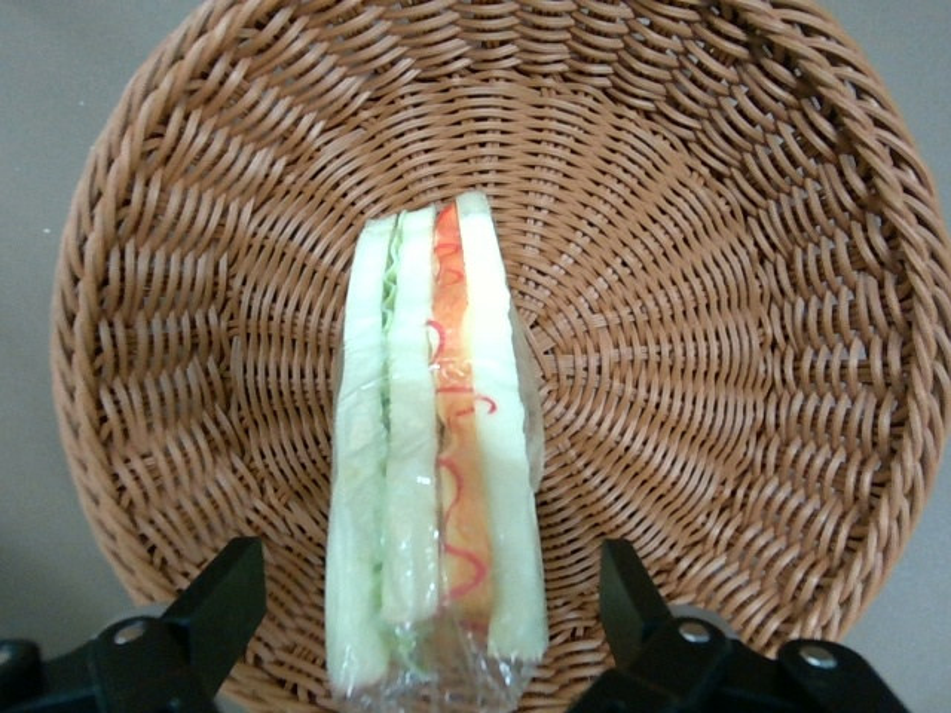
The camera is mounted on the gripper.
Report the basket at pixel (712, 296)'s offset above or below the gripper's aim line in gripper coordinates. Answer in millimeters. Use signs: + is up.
68
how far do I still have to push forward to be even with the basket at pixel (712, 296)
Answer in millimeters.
69
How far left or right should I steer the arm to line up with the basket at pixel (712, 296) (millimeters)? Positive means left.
-102
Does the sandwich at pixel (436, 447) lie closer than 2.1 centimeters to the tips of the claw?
no
